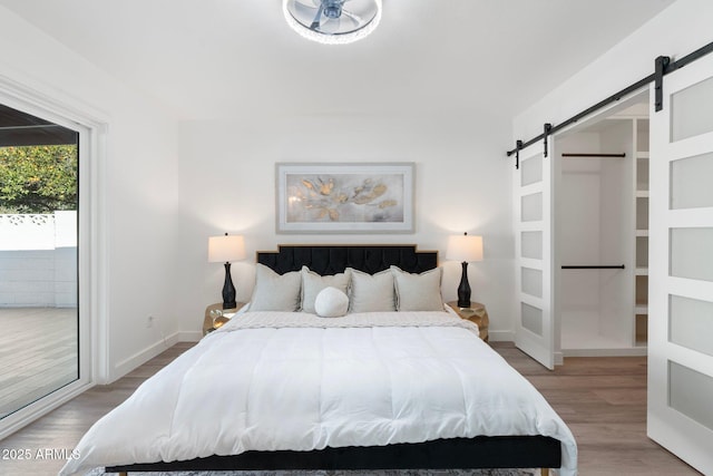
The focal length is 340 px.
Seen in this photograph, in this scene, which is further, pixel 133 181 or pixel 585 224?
pixel 585 224

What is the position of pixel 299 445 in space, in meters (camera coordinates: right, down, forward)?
(-0.26, 0.95, 1.54)

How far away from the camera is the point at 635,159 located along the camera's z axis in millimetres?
3615

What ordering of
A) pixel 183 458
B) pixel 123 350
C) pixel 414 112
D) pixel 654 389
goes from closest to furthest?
pixel 183 458, pixel 654 389, pixel 123 350, pixel 414 112

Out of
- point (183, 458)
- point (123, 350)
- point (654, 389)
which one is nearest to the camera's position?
point (183, 458)

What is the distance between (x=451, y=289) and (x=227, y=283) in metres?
2.51

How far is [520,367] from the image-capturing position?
3256mm

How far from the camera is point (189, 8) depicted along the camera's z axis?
2.00 metres

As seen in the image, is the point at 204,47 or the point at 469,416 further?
the point at 204,47

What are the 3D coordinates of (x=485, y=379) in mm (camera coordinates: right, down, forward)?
(653, 718, 1706)

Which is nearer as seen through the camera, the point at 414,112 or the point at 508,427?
the point at 508,427

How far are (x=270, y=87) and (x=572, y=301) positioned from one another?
4227 millimetres

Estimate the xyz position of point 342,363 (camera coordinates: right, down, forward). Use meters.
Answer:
(-0.08, 0.69, 1.86)

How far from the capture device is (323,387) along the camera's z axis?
65.6 inches

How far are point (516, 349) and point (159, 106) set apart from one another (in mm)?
4670

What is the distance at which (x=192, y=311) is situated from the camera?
3.94m

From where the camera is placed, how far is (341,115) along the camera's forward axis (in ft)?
12.7

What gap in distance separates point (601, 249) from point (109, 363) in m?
5.29

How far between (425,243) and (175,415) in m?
2.96

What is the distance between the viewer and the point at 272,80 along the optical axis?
2961 millimetres

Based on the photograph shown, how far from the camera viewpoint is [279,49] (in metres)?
2.45

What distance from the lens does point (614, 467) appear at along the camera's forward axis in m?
1.86

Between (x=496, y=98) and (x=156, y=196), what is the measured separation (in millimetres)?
3640
